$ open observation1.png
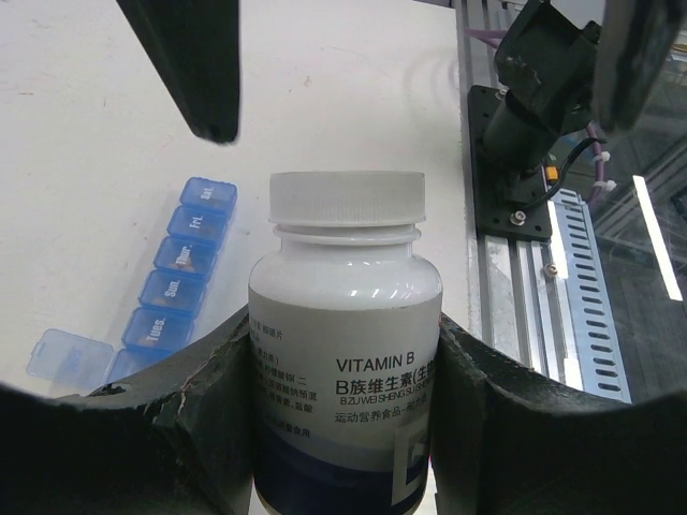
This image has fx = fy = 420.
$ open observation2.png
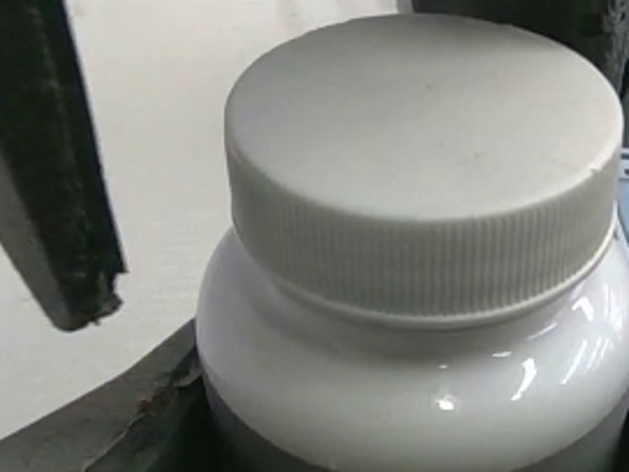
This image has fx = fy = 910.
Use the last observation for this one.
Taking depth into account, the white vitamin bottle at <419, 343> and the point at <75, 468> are 3.3 cm apart.
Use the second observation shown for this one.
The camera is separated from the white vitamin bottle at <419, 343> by 8.1 cm.
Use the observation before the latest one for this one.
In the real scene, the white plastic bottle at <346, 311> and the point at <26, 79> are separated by 45.8 cm, point to point.
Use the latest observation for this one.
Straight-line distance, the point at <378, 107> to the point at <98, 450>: 4.2 cm.
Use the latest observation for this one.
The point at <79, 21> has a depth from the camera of 46.6 cm.
